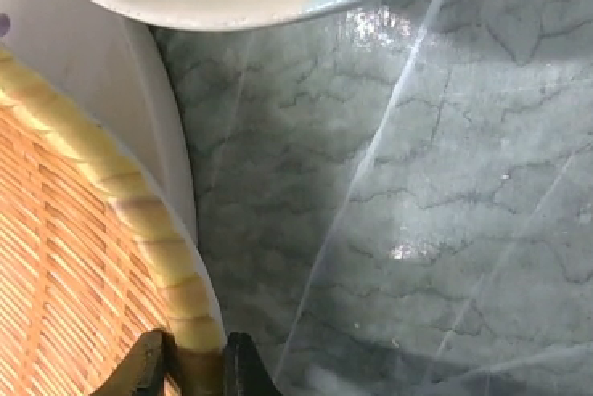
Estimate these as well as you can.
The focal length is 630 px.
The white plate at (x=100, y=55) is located 9.3 centimetres from the end effector's fingertips.
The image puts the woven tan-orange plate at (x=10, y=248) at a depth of 19.0 centimetres.
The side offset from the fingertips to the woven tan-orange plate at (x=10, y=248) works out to 5.8 centimetres left.
